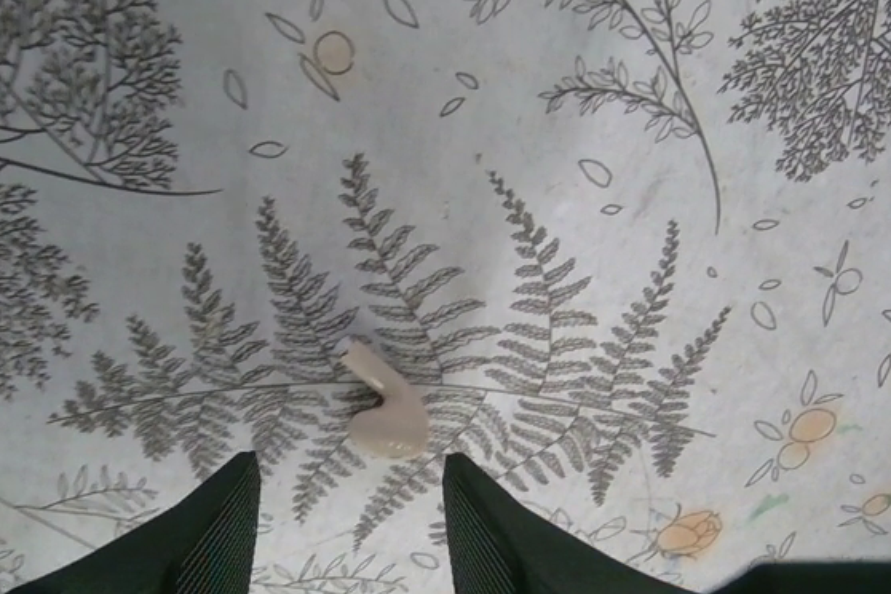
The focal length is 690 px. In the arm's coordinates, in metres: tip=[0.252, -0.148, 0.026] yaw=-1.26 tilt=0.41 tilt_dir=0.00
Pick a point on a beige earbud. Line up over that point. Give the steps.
Beige earbud: at (392, 430)
Where the gripper would land: (346, 421)
Error right in the picture ≈ 0.010 m
Error up in the picture ≈ -0.003 m
Picture right, in the arm's axes = (cos(yaw), sin(yaw)) = (cos(-1.26), sin(-1.26)) = (0.306, -0.952)
Picture up, in the arm's axes = (-sin(yaw), cos(yaw)) = (0.952, 0.306)
Move = error right × picture right + error up × picture up = 0.010 × (0.306, -0.952) + (-0.003) × (0.952, 0.306) = (0.000, -0.010) m
Target = tip + move = (0.252, -0.148) + (0.000, -0.010) = (0.252, -0.158) m
Distance to move = √(0.000² + (-0.010)²) = 0.010 m
Lined up to begin with (within 0.02 m)? 0.010 < 0.02, so yes
